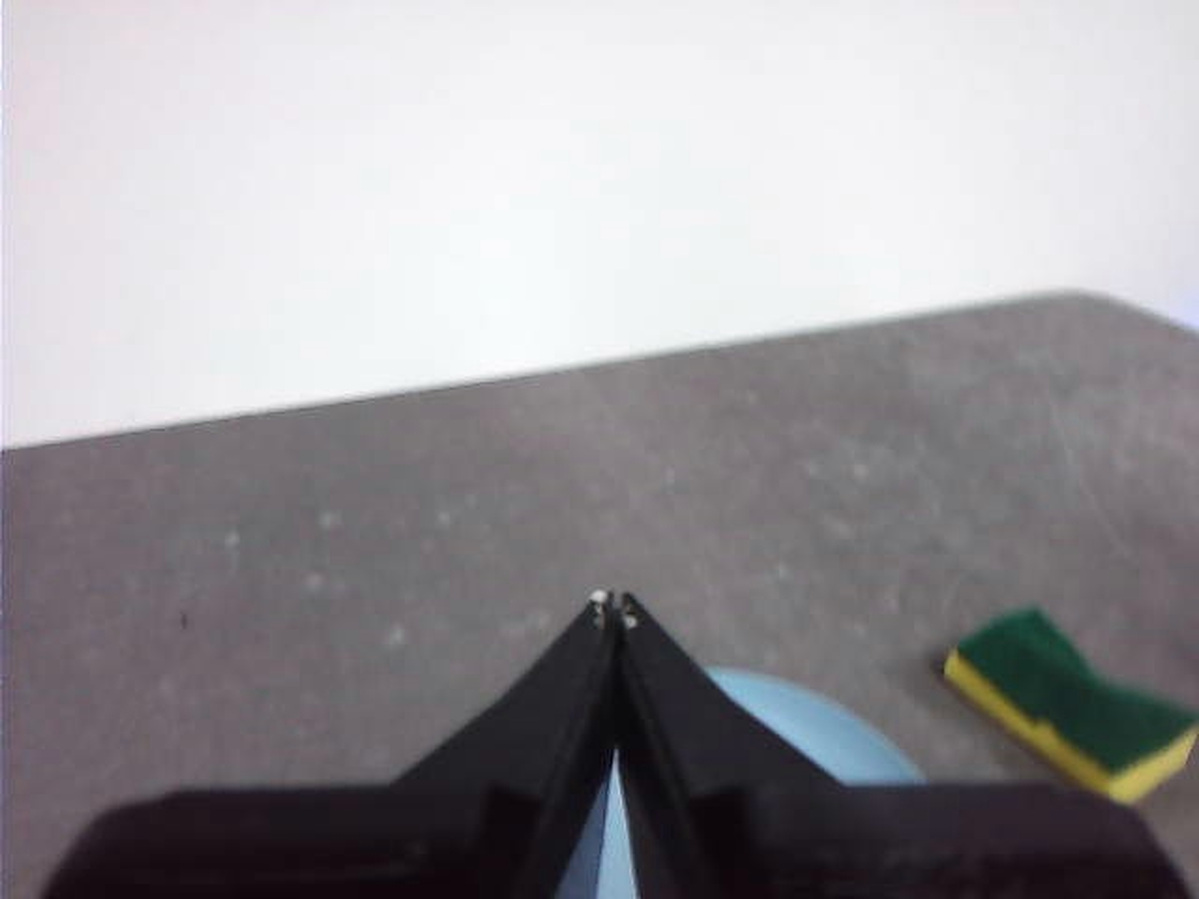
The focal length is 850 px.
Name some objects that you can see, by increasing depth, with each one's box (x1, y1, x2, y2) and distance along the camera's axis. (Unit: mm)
green and yellow sponge: [944, 609, 1199, 803], 415 mm
blue plate: [598, 669, 924, 899], 434 mm

